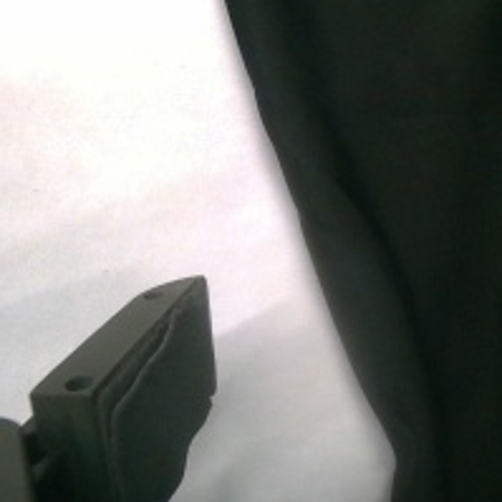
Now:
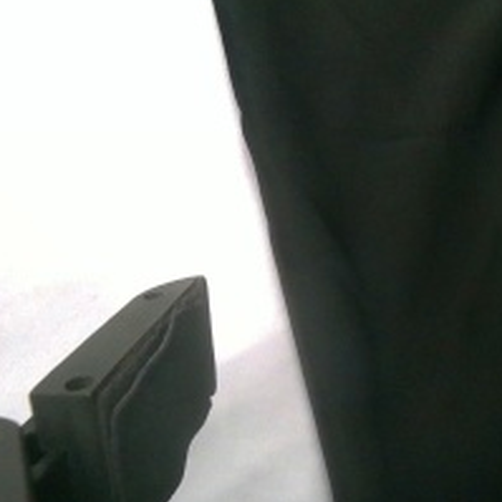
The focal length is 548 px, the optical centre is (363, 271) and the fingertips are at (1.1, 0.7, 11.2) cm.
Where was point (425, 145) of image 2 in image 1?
[451, 119]
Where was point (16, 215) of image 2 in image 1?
[21, 183]
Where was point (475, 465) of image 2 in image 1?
out of view
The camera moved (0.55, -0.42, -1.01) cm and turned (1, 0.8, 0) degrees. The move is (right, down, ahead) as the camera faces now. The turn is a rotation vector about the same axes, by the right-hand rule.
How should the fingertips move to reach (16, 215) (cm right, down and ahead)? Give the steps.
Same point in image 1: (21, 183)
Lens distortion: small
With the camera's turn undone = (21, 183) rotated by (-1, -0.8, 0) degrees = (11, 192)
Shift in y = 192 − 215 = -23 px
Pixels from centre = 192 − 271 = -79 px
Depth = (focal length × move down − pixels from centre × move ahead) ÷ shift = (548 × (-0.42) − (-79) × (-1.01)) ÷ (-23) = (-230.16 − 79.79) ÷ (-23) = -309.95 ÷ (-23) = 13.5 cm
Right of the camera = (x − centre x) × depth ÷ focal length = (16 − 363) × 13.5 ÷ 548 = -8.5 cm
Down from the camera = (y − centre y) × depth ÷ focal length = (215 − 271) × 13.5 ÷ 548 = -1.4 cm
Offset = (right, down, depth) − fingertips = (-8.5, -1.4, 13.5) − (1.1, 0.7, 11.2) = (-9.6, -2.1, 2.3) cm
Would closing now pinch that exact spot? no
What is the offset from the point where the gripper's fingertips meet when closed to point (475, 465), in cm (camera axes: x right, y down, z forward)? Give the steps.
Same point in image 1: out of view, so can't triangulate
Depth ≈ 12.9 cm
Right of the camera = (x − centre x) × depth ÷ focal length = (475 − 363) × 12.9 ÷ 548 = 2.6 cm
Down from the camera = (y − centre y) × depth ÷ focal length = (465 − 271) × 12.9 ÷ 548 = 4.6 cm
Offset = (right, down, depth) − fingertips = (2.6, 4.6, 12.9) − (1.1, 0.7, 11.2) = (1.5, 3.9, 1.7) cm
Would closing now pinch that exact spot? no
